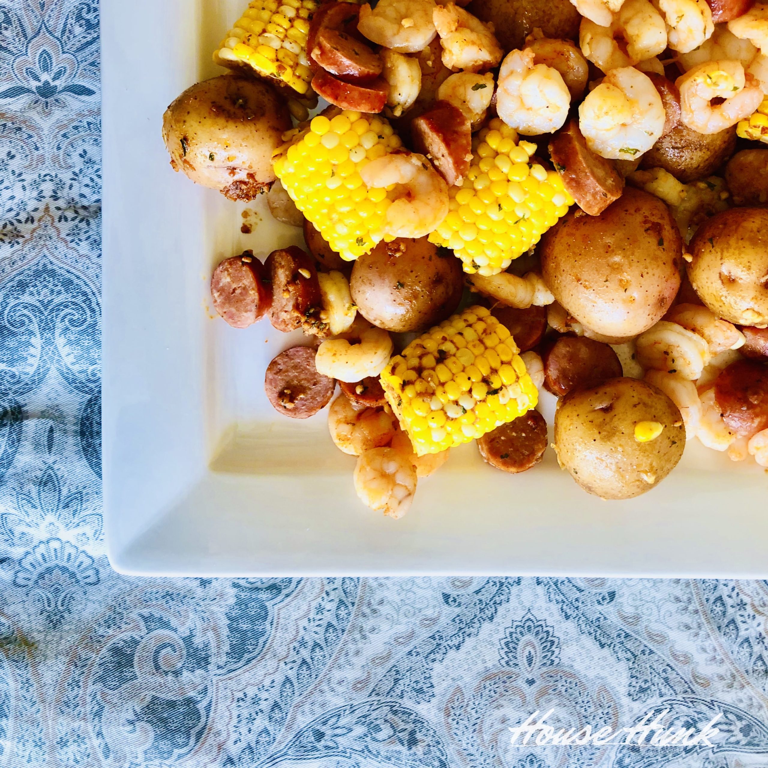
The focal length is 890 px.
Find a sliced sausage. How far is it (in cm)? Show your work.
Position in the image: (584, 170)
Endpoints: (558, 131), (607, 206)
Apparent size = sqrt((607 - 558)**2 + (206 - 131)**2) = 90 px
Actual size ~ 3.1 cm
Depth = focal length * actual size / apparent size = 890 * 3.1 / 90 = 30.7 cm
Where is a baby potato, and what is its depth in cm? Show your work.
Position in the image: (614, 265)
Endpoints: (564, 306), (671, 217)
Apparent size = sqrt((671 - 564)**2 + (306 - 217)**2) = 139 px
Actual size ~ 5.0 cm
Depth = focal length * actual size / apparent size = 890 * 5.0 / 139 = 32.0 cm
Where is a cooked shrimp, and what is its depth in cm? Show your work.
Position in the image: (622, 115)
Endpoints: (605, 157), (640, 72)
Apparent size = sqrt((640 - 605)**2 + (157 - 72)**2) = 92 px
Actual size ~ 3.1 cm
Depth = focal length * actual size / apparent size = 890 * 3.1 / 92 = 30.0 cm
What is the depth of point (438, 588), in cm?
39.8
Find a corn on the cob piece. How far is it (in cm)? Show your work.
Position in the image: (500, 203)
Endpoints: (471, 273), (528, 142)
Apparent size = sqrt((528 - 471)**2 + (273 - 142)**2) = 143 px
Actual size ~ 5.0 cm
Depth = focal length * actual size / apparent size = 890 * 5.0 / 143 = 31.1 cm
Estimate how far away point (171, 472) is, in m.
0.359
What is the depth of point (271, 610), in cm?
39.8
